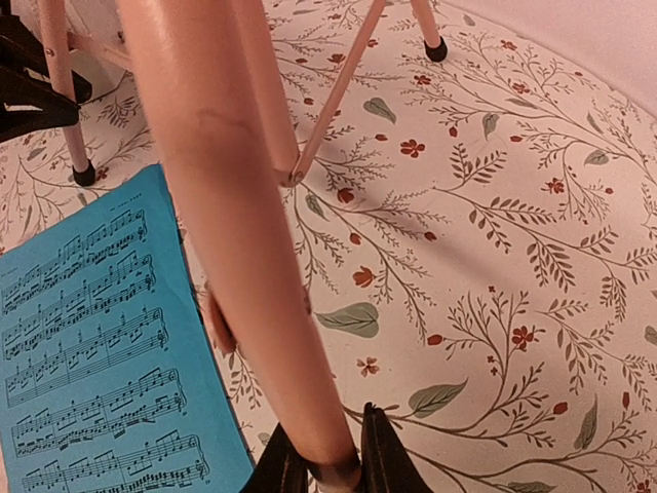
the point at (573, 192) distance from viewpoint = 206 mm
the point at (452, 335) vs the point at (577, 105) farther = The point at (577, 105)
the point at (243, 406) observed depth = 167 mm
